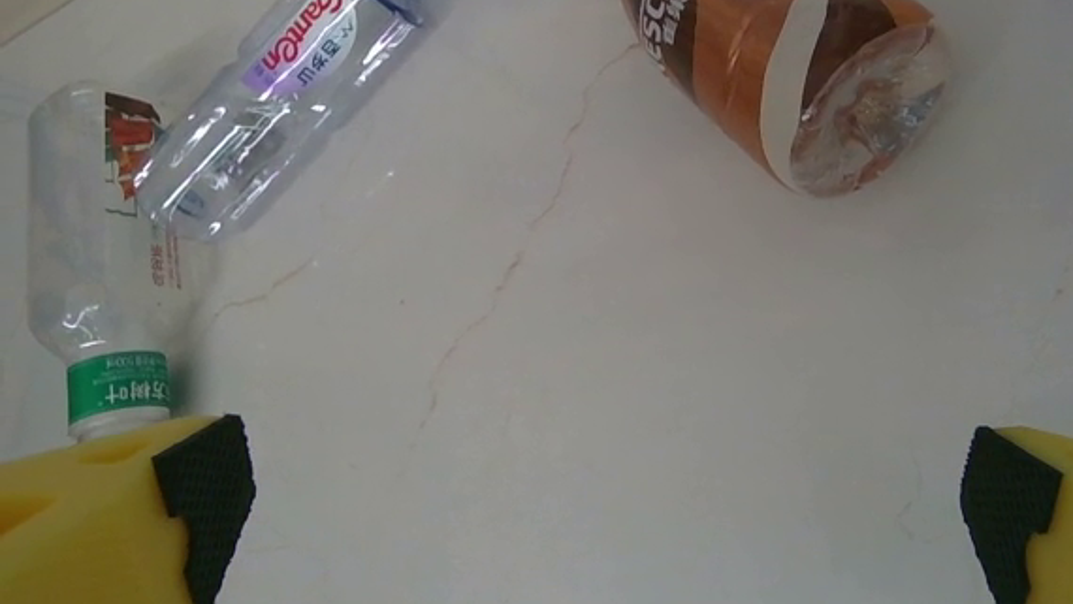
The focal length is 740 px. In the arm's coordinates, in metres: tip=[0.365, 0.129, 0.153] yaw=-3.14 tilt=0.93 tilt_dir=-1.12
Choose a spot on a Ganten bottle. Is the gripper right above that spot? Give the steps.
Ganten bottle: pixel (285, 89)
Going straight down, the gripper lands at: (852, 459)
Error right in the image ~ -0.216 m
Error up in the image ~ 0.150 m
Image right, in the arm's axes = (cos(yaw), sin(yaw)) = (cos(-3.14), sin(-3.14)) = (-1.000, -0.002)
Image up, in the arm's axes = (-sin(yaw), cos(yaw)) = (0.002, -1.000)
Move = error right * image right + error up * image up = -0.216 * (-1.000, -0.002) + 0.150 * (0.002, -1.000) = (0.216, -0.150) m
New position = tip + move = (0.365, 0.129) + (0.216, -0.150) = (0.581, -0.021) m
Length of the move = sqrt(0.216**2 + (-0.150)**2) = 0.263 m
Lined up (within 0.02 m)? 0.263 >= 0.02, so no
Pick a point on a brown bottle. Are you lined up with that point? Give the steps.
Brown bottle: pixel (772, 53)
Going straight down, the gripper lands at: (852, 459)
Error right in the image ~ 0.004 m
Error up in the image ~ 0.097 m
Image right, in the arm's axes = (cos(yaw), sin(yaw)) = (cos(-3.14), sin(-3.14)) = (-1.000, -0.002)
Image up, in the arm's axes = (-sin(yaw), cos(yaw)) = (0.002, -1.000)
Move = error right * image right + error up * image up = 0.004 * (-1.000, -0.002) + 0.097 * (0.002, -1.000) = (-0.004, -0.097) m
New position = tip + move = (0.365, 0.129) + (-0.004, -0.097) = (0.361, 0.032) m
Length of the move = sqrt((-0.004)**2 + (-0.097)**2) = 0.097 m
Lined up (within 0.02 m)? 0.097 >= 0.02, so no
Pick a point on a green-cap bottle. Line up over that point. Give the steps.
Green-cap bottle: pixel (95, 271)
Going straight down, the gripper lands at: (852, 459)
Error right in the image ~ -0.330 m
Error up in the image ~ 0.080 m
Image right, in the arm's axes = (cos(yaw), sin(yaw)) = (cos(-3.14), sin(-3.14)) = (-1.000, -0.002)
Image up, in the arm's axes = (-sin(yaw), cos(yaw)) = (0.002, -1.000)
Move = error right * image right + error up * image up = -0.330 * (-1.000, -0.002) + 0.080 * (0.002, -1.000) = (0.330, -0.079) m
New position = tip + move = (0.365, 0.129) + (0.330, -0.079) = (0.695, 0.050) m
Length of the move = sqrt(0.330**2 + (-0.079)**2) = 0.339 m
Already lined up (within 0.02 m)? 0.339 >= 0.02, so no
